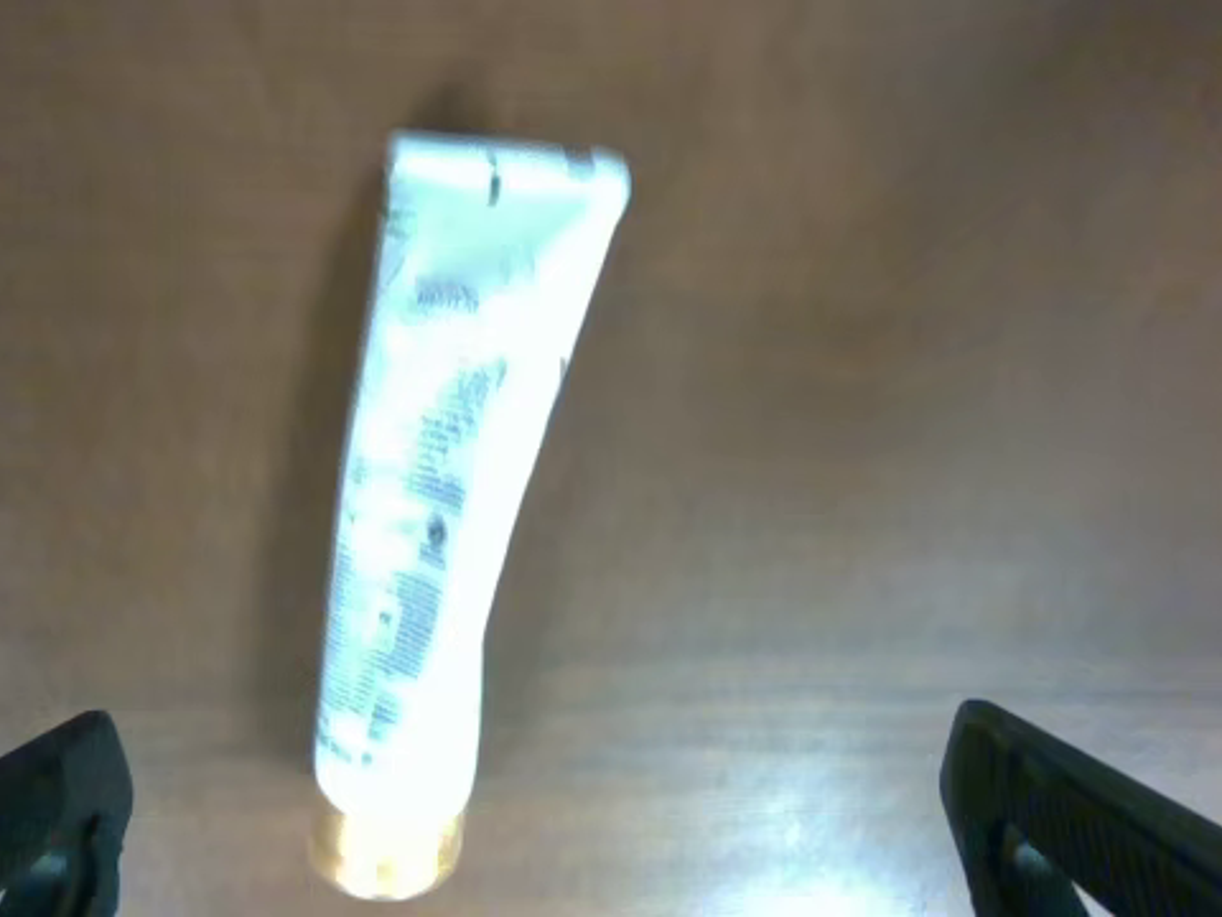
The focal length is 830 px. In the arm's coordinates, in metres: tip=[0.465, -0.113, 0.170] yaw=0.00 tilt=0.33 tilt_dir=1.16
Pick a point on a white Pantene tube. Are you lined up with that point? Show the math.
White Pantene tube: at (502, 207)
Where the gripper would land: (471, 516)
Gap right in the picture ~ 0.009 m
Gap up in the picture ~ 0.081 m
Picture right, in the arm's axes = (cos(yaw), sin(yaw)) = (cos(0.00), sin(0.00)) = (1.000, 0.000)
Picture up, in the arm's axes = (-sin(yaw), cos(yaw)) = (0.000, 1.000)
Move = gap right * picture right + gap up * picture up = 0.009 * (1.000, 0.000) + 0.081 * (0.000, 1.000) = (0.009, 0.081) m
Target = tip + move = (0.465, -0.113) + (0.009, 0.081) = (0.474, -0.032) m
Distance to move = sqrt(0.009**2 + 0.081**2) = 0.081 m
Lined up (within 0.02 m)? 0.081 >= 0.02, so no
